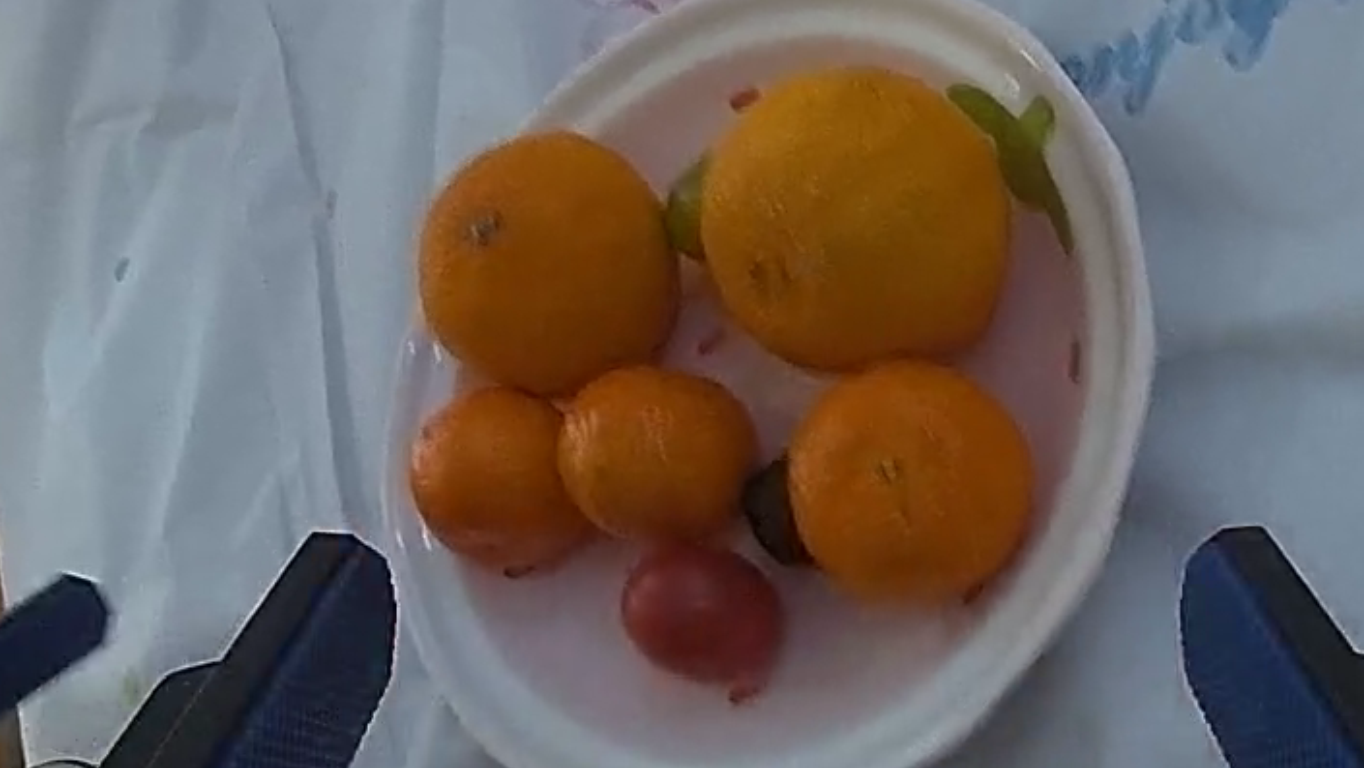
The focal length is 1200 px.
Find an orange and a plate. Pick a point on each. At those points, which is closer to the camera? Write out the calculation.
Orange: pixel (548, 275), depth ≈ 26.1 cm
Plate: pixel (871, 695), depth ≈ 22.0 cm
Depths: 22.0 < 26.1
Closer to the camera: plate
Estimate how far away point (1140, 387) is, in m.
0.200
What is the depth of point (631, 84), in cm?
30.7
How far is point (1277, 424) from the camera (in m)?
0.197
